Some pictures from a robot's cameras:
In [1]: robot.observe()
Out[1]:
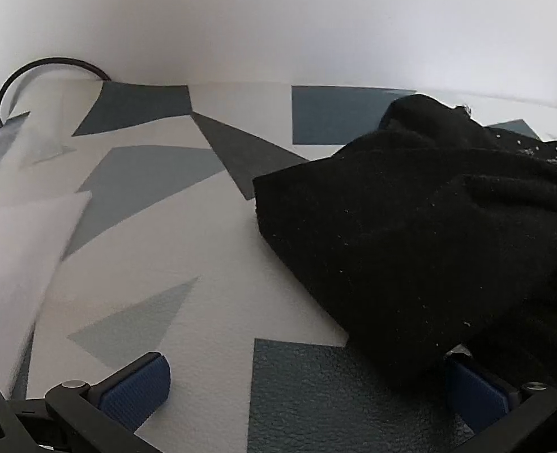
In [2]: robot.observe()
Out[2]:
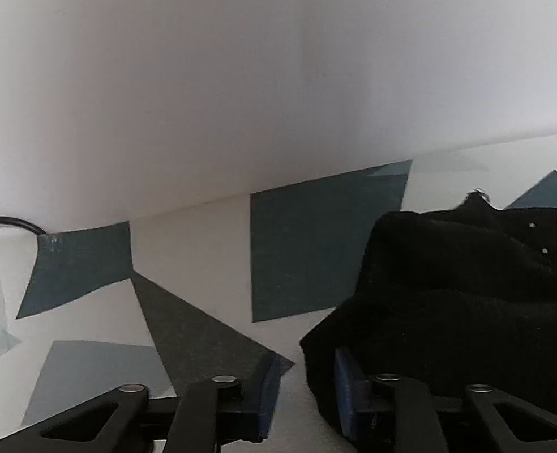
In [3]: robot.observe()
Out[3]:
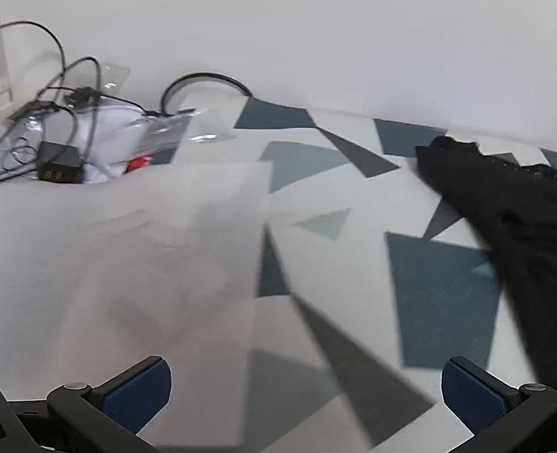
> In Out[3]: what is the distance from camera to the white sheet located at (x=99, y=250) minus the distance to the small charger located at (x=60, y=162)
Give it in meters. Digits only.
-0.115
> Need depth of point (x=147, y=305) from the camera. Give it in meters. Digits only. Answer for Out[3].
0.313
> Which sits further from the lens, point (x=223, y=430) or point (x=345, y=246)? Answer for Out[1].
point (x=345, y=246)
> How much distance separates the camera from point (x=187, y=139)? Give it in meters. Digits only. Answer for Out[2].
0.280
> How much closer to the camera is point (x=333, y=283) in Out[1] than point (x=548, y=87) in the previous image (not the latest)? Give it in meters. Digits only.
0.087
